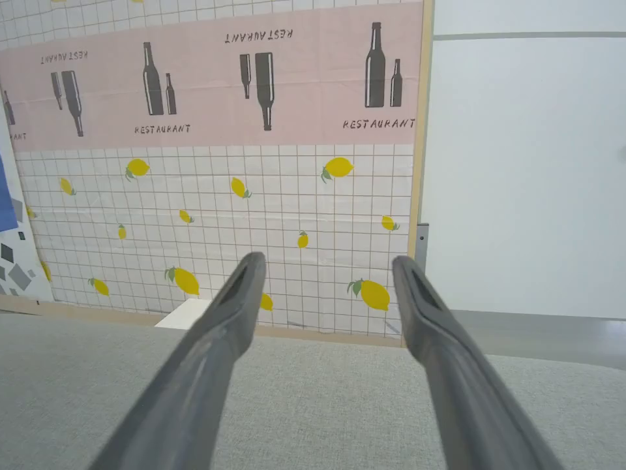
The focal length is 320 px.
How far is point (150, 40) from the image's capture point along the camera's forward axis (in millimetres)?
822

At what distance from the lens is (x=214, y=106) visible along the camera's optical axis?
84.1 cm

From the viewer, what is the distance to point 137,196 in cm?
96.4

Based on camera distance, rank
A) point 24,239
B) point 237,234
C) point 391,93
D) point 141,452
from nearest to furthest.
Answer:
point 141,452
point 391,93
point 237,234
point 24,239

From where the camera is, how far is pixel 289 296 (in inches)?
37.41

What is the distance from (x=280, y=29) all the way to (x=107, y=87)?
513 mm

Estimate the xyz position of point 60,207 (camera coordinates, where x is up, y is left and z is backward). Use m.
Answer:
(0.090, 0.817, -1.033)

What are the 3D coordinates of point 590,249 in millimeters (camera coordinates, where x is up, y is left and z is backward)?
(-41, -808, -909)

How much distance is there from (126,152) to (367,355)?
0.893 meters

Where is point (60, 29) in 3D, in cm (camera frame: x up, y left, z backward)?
(56.7, 69.3, -85.7)

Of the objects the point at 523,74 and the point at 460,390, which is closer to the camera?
the point at 460,390

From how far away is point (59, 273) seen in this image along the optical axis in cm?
111.8

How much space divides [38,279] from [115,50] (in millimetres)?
853

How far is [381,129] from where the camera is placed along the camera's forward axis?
0.778 metres

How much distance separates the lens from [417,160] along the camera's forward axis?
778 millimetres

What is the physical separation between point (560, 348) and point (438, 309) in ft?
4.054

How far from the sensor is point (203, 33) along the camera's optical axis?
2.599 ft

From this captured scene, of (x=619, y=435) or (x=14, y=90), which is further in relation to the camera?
(x=14, y=90)

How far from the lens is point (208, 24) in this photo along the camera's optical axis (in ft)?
2.570

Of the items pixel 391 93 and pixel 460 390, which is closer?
pixel 460 390

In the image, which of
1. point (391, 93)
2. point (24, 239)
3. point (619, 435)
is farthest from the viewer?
point (24, 239)

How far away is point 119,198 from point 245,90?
514 millimetres

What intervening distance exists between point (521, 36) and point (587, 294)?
2.509 feet
